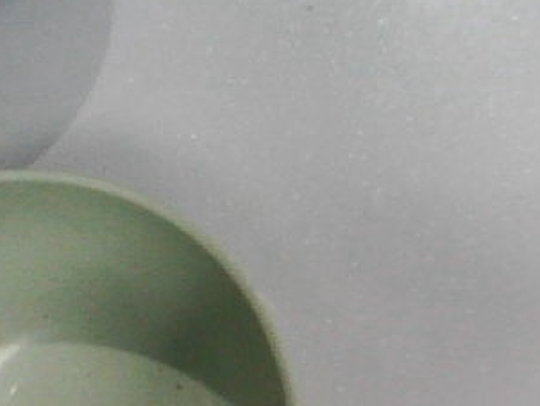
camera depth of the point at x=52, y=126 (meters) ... 0.28
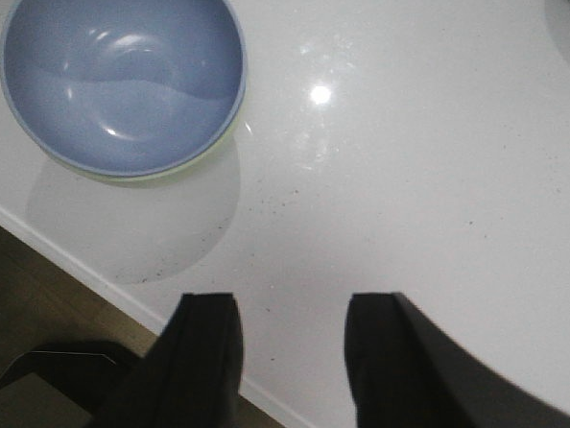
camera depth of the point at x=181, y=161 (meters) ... 0.26
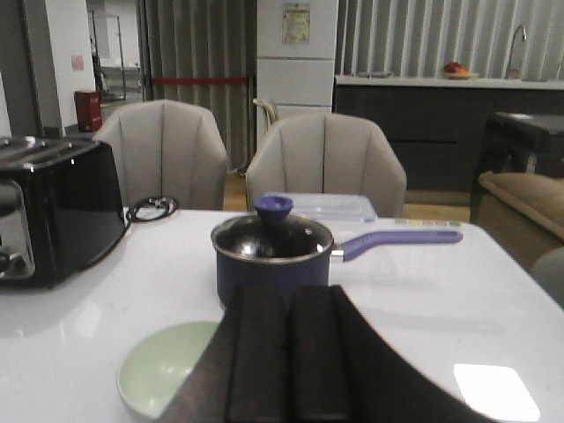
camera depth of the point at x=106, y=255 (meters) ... 0.74
